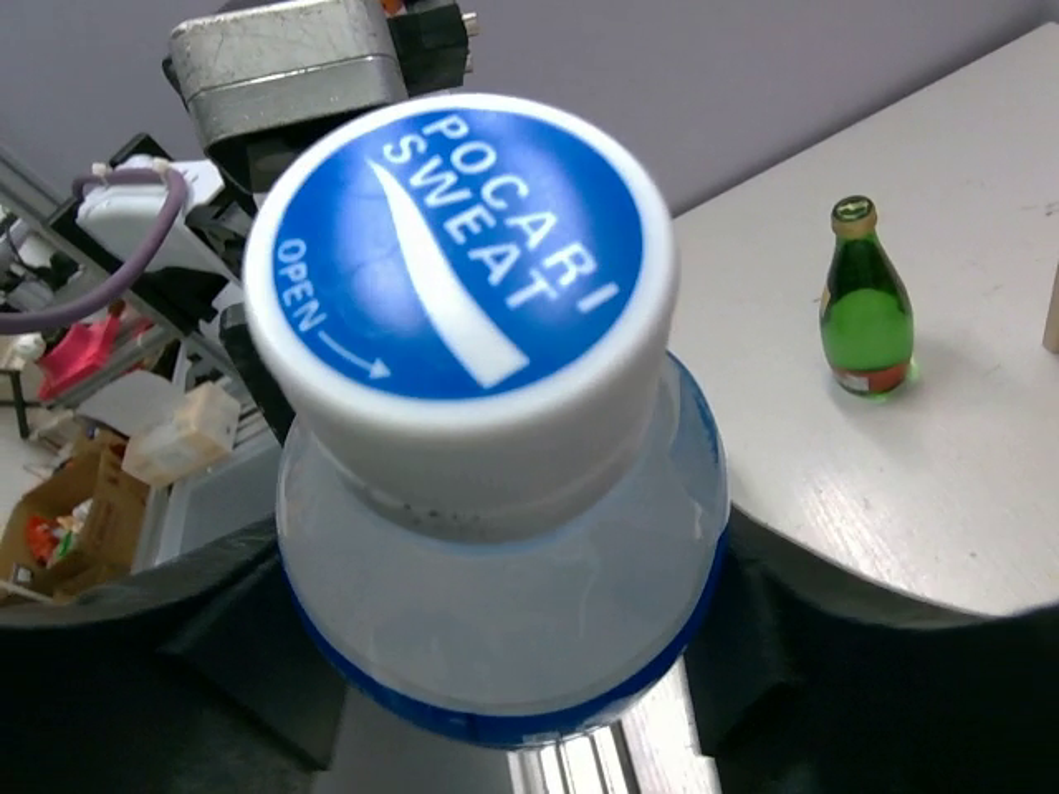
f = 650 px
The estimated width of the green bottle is 2.4 inches.
